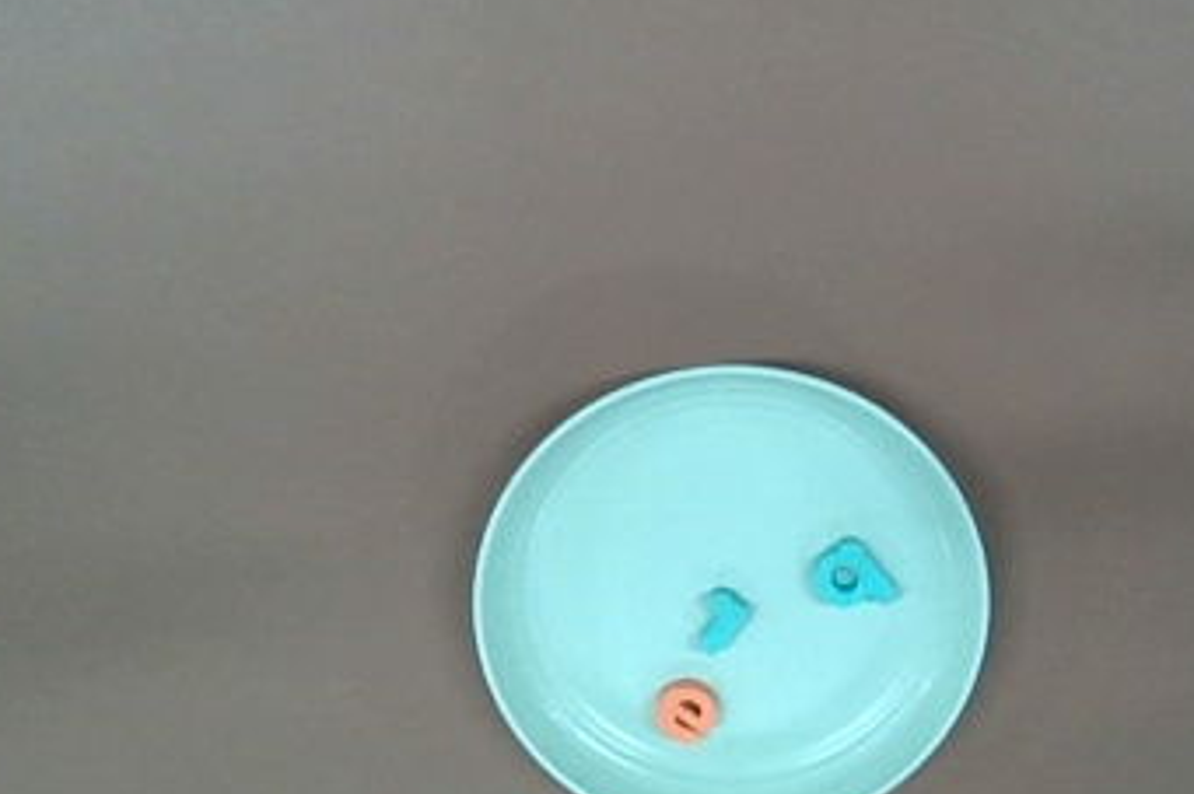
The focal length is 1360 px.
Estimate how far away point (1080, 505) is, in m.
0.538
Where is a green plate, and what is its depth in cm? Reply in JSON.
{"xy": [579, 578], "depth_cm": 54.0}
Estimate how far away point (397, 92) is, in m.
0.497
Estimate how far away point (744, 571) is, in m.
0.540
